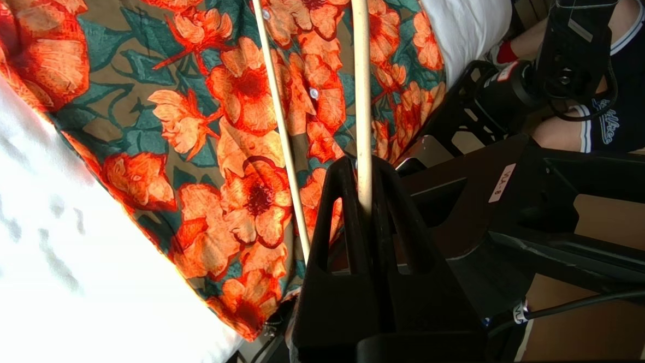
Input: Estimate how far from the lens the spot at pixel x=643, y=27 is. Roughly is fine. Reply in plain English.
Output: 112 cm, roughly.
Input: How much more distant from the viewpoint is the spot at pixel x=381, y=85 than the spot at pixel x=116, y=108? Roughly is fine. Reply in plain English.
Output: 17 cm.
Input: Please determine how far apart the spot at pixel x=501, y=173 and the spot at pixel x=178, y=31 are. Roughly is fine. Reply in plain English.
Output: About 33 cm, straight-line.
